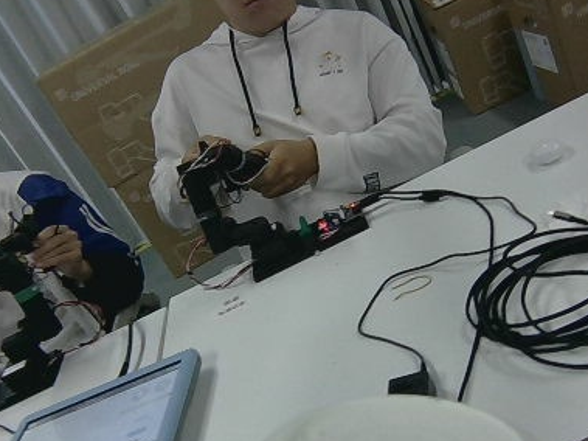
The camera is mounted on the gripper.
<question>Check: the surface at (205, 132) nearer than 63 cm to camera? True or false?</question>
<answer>false</answer>
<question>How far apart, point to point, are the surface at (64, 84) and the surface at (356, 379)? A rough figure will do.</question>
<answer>Approximately 227 cm.</answer>
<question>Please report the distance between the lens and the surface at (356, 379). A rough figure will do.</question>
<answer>Close to 81 cm.</answer>
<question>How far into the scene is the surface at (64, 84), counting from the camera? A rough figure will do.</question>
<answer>Roughly 277 cm from the viewpoint.</answer>
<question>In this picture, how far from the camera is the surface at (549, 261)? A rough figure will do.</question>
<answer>Close to 82 cm.</answer>
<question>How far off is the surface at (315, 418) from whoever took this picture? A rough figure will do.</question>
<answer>13 cm from the camera.</answer>
